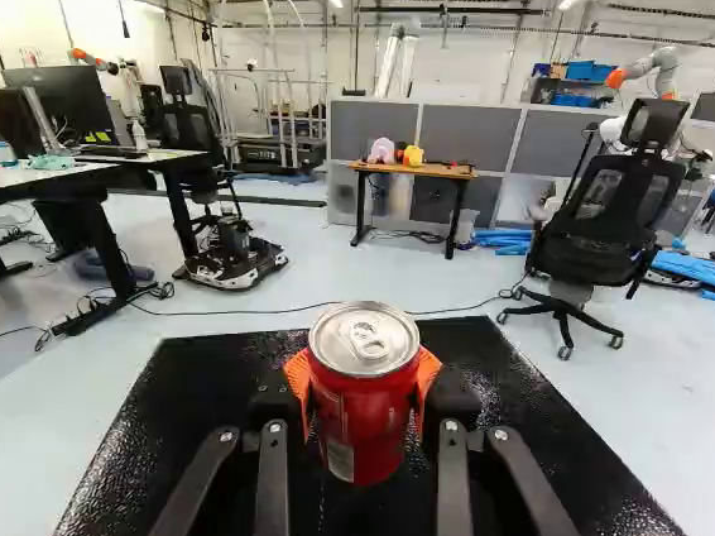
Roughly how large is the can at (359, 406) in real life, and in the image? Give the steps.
Physical span ~ 11.5 cm
Opposite edges: (354, 483), (367, 301)
Span in the image = sqrt((367 - 354)**2 + (483 - 301)**2) = 182 px
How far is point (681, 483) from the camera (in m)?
1.056
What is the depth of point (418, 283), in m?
2.249
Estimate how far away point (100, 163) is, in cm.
142.1
